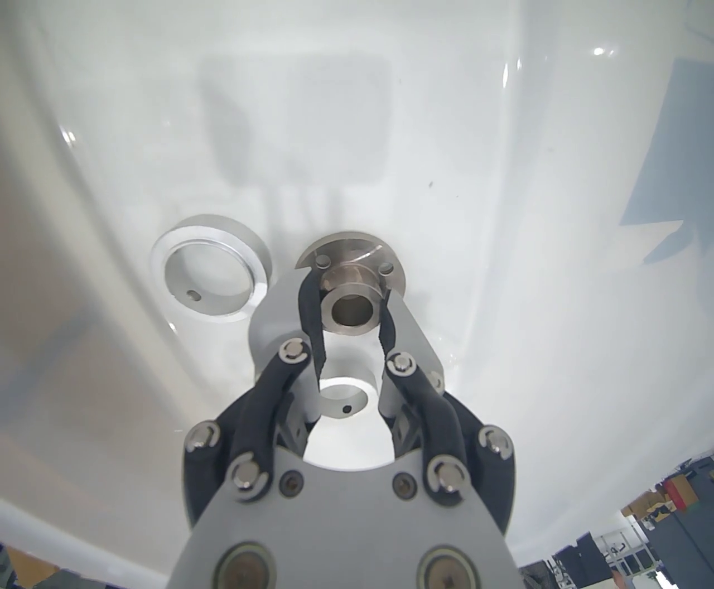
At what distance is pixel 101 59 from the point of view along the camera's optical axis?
8.0 cm

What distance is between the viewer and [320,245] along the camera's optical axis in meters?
0.121

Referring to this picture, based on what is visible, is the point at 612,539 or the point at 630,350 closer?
the point at 630,350

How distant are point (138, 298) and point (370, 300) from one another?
117mm

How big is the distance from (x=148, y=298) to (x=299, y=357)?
97 millimetres

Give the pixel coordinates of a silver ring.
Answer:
(212, 227)

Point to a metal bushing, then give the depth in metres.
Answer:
[345,247], 0.122 metres

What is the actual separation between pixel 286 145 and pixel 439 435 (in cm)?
11.0

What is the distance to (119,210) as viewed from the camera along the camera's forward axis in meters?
0.108

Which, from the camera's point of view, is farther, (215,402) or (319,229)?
(215,402)

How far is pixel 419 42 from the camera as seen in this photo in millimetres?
85

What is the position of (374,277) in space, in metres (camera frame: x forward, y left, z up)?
(0.128, -0.013, 0.010)

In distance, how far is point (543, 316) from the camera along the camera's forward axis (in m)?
0.160

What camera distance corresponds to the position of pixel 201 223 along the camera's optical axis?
0.357ft

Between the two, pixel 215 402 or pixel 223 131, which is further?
pixel 215 402

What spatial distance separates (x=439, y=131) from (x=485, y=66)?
0.026 m

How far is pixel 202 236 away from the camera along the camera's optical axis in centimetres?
10.9

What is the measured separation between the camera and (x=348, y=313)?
0.133 m

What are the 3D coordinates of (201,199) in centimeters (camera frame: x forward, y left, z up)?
(10.9, 6.1, 4.1)
